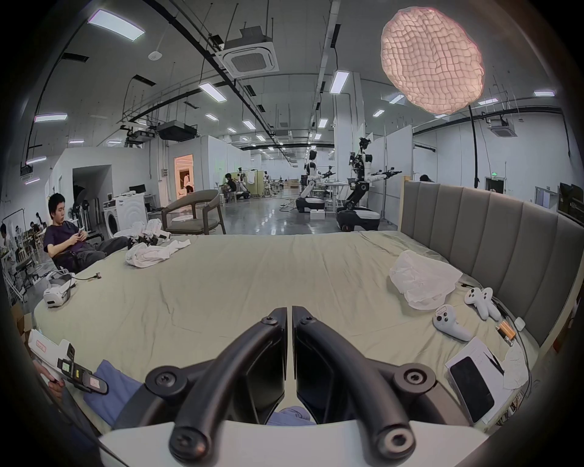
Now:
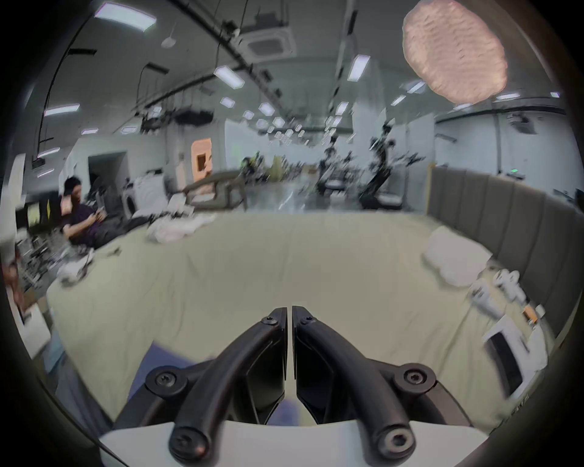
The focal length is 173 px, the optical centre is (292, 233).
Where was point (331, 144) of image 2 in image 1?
[311, 160]
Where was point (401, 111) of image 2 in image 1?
[381, 124]
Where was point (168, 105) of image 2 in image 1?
[153, 119]
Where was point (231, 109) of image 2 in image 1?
[214, 125]
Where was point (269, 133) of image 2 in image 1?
[251, 149]
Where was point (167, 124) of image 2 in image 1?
[151, 139]
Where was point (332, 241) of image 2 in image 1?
[299, 266]
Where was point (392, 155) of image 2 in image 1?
[369, 170]
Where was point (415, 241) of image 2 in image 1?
[385, 262]
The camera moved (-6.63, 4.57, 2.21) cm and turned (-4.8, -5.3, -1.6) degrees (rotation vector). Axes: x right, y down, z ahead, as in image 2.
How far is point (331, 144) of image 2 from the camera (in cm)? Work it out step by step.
Same point in image 1: (311, 160)
Lens distortion: too large to triangulate
Depth by eye ≈ 369.5 cm
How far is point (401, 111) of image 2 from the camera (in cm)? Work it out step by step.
Same point in image 1: (381, 124)
Lens distortion: too large to triangulate
Depth by eye ≈ 532.1 cm
